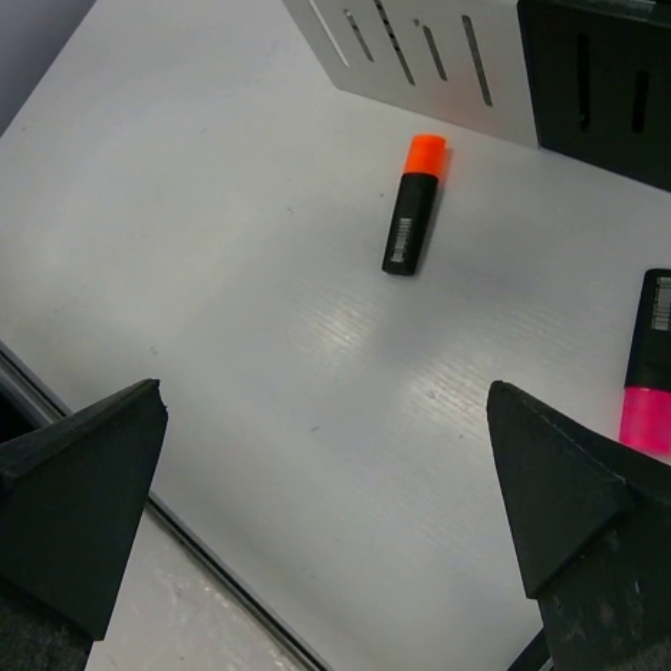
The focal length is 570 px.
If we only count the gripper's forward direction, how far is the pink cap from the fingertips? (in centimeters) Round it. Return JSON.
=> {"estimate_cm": 7}
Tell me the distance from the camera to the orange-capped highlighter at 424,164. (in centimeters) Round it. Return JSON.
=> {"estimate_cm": 40}
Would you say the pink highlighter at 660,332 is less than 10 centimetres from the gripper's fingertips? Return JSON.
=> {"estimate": false}
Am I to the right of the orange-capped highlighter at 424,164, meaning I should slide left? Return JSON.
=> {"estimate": false}
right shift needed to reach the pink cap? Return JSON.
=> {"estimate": true}
